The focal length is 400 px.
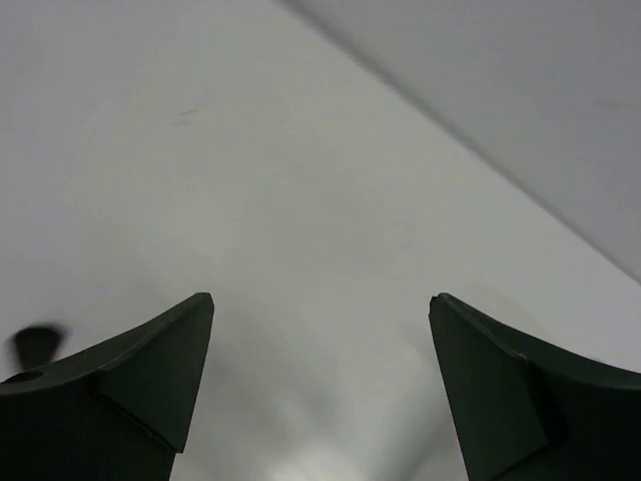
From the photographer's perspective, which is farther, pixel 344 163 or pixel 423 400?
pixel 344 163

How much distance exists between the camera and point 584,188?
40.8cm

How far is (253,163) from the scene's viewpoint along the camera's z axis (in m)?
0.424

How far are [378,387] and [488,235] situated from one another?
20.9cm

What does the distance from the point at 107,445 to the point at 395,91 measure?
0.477 meters

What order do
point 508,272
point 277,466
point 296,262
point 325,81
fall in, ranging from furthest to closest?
point 325,81, point 508,272, point 296,262, point 277,466

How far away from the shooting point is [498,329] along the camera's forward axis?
4.14 inches

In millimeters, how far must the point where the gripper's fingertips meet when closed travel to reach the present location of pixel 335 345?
218

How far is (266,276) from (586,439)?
326 mm

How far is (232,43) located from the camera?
1.633 feet

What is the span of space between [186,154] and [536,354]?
39.9 centimetres

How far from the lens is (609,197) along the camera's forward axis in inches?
15.69

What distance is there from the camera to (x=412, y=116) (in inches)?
19.06

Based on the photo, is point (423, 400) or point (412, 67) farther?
point (412, 67)

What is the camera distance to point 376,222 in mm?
417

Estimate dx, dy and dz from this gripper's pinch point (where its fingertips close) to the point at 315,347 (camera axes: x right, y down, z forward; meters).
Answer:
(-0.008, 0.069, 0.203)

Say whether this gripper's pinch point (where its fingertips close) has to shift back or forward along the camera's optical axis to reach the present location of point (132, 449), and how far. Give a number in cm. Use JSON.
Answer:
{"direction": "back", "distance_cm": 6.1}

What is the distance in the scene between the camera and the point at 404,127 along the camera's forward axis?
0.482 meters

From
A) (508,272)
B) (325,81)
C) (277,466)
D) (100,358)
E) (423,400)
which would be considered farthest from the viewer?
(325,81)

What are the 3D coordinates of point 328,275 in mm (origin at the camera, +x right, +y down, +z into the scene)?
(0, 29, 383)

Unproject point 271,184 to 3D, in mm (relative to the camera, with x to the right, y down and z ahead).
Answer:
(-59, -64, 416)

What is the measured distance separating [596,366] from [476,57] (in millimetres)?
387

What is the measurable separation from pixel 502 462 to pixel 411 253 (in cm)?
32.4

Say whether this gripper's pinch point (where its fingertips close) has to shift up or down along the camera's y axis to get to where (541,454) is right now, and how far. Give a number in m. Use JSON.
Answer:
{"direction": "down", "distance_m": 0.019}

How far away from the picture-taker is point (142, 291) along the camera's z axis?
1.136 feet

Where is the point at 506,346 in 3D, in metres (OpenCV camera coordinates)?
(0.042, 0.024, 0.093)
